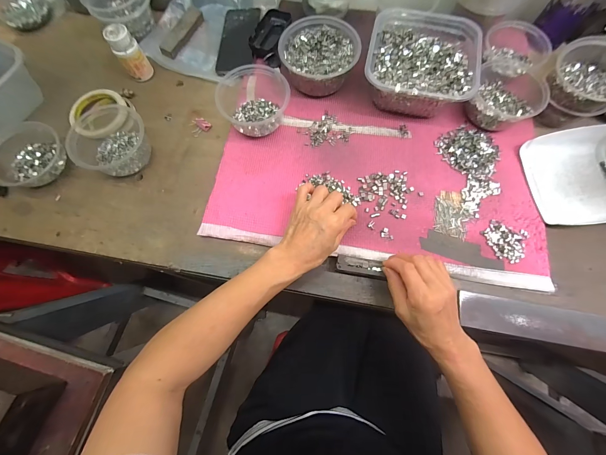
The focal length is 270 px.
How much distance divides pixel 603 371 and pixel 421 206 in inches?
46.68

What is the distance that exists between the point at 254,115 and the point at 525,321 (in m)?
0.521

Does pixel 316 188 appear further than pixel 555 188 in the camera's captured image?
No

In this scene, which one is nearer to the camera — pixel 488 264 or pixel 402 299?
pixel 402 299

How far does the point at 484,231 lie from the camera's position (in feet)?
1.344

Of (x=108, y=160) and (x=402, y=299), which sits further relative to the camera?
(x=108, y=160)

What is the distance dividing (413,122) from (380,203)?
0.559 ft

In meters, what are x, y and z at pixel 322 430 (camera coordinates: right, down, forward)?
(0.028, 0.290, 0.385)

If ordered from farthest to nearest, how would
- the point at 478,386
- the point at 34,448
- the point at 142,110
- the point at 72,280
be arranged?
the point at 72,280 → the point at 142,110 → the point at 34,448 → the point at 478,386

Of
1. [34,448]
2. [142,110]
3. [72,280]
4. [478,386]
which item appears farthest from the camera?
[72,280]

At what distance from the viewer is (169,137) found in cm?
48.0

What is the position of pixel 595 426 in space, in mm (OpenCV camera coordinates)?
(467, 317, 430)

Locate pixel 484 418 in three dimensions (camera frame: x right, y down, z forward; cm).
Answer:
(20.0, 21.1, 29.7)

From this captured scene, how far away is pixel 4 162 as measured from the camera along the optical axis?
0.438 meters

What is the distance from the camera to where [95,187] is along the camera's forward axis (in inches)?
17.80

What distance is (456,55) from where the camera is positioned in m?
0.450

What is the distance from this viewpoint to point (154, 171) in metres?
0.462

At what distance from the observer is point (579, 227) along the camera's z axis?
412 mm

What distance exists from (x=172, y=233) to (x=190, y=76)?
0.320m

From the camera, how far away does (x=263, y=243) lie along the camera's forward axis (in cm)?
41.7

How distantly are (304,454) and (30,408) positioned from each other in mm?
362

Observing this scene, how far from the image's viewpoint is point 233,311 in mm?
319

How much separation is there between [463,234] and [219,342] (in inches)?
14.79
